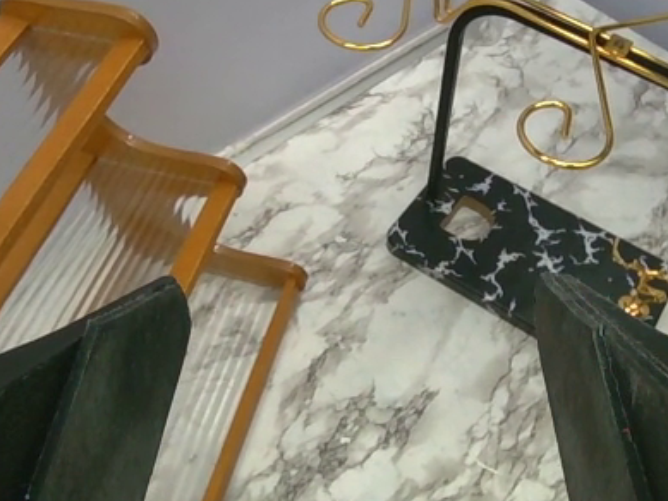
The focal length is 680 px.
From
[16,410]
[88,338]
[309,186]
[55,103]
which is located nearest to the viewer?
[16,410]

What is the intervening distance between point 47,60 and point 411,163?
401 mm

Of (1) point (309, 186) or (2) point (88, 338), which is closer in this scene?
(2) point (88, 338)

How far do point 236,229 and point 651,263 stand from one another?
1.377ft

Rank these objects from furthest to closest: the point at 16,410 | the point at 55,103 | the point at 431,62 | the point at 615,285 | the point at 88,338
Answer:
the point at 431,62 → the point at 615,285 → the point at 55,103 → the point at 88,338 → the point at 16,410

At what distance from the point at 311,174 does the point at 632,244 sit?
345 millimetres

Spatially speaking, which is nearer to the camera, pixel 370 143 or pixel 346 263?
pixel 346 263

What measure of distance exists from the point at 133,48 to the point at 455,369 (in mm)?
382

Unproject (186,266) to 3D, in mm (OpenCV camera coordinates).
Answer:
(-105, 11, 496)

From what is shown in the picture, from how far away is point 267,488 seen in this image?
22.28 inches

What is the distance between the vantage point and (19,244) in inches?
20.06

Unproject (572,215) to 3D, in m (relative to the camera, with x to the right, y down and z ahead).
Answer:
(0.246, -0.036, 0.674)

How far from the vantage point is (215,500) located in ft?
1.771

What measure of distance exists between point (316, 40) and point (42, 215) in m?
0.376

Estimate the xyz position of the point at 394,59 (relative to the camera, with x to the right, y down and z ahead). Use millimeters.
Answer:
(77, -244, 839)

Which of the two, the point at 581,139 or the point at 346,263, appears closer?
the point at 346,263

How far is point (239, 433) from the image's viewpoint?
0.569 metres

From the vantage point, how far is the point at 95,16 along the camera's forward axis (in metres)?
0.430

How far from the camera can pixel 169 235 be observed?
0.621 m

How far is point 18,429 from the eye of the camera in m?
0.086

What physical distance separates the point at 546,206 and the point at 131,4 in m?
0.440

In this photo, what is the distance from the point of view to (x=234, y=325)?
64.7 centimetres

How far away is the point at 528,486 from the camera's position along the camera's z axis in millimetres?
553
